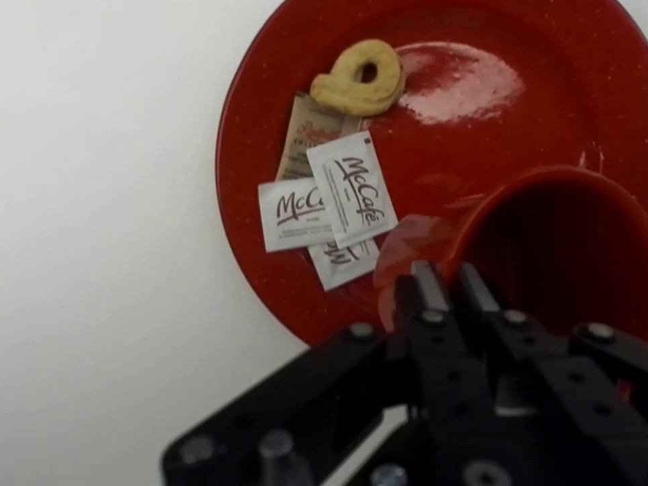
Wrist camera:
From this vantage point, how far off is the spot at (387, 418), in cm?
~34.6 cm.

Pick the farther one: the spot at (193, 248) or the spot at (641, 252).
The spot at (193, 248).

Give the pixel coordinates of a plate.
(565, 88)

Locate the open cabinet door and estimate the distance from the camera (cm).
Not in view.

What's the depth of the cup at (582, 252) in this frame, in cm?
~20.8 cm.

